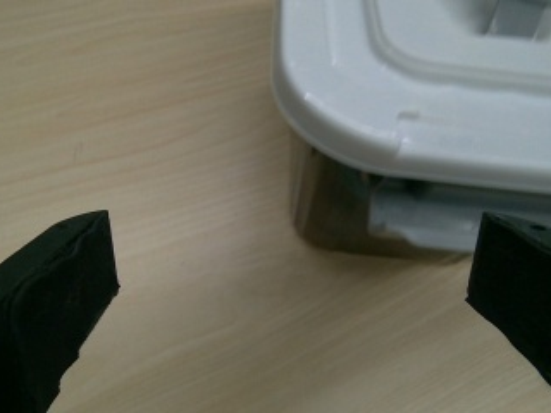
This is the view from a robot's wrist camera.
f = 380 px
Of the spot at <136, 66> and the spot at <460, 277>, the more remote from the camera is the spot at <136, 66>.
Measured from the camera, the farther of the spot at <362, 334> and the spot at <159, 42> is the spot at <159, 42>.
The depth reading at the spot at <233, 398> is 194 millimetres.
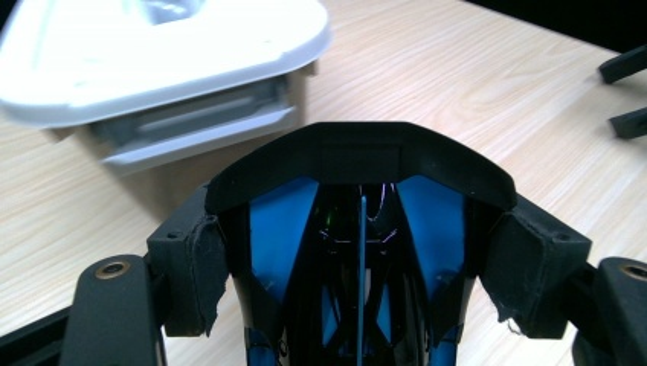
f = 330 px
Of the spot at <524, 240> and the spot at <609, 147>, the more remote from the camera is the spot at <609, 147>.
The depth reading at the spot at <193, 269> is 69 millimetres.
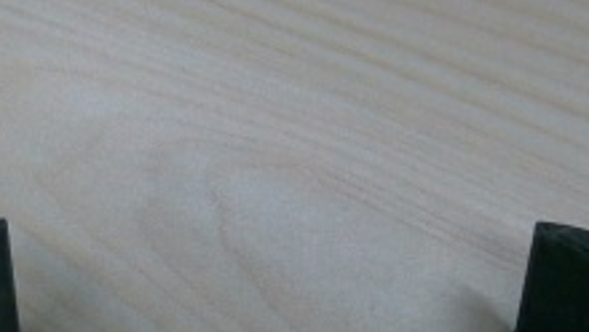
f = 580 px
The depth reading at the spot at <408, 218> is 115 millimetres.
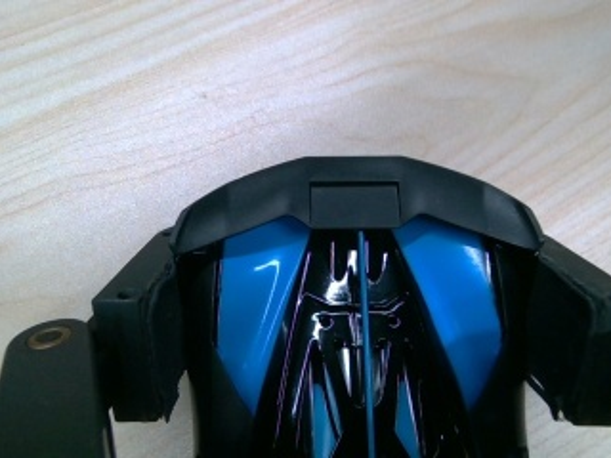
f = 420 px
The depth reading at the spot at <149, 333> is 67 millimetres.
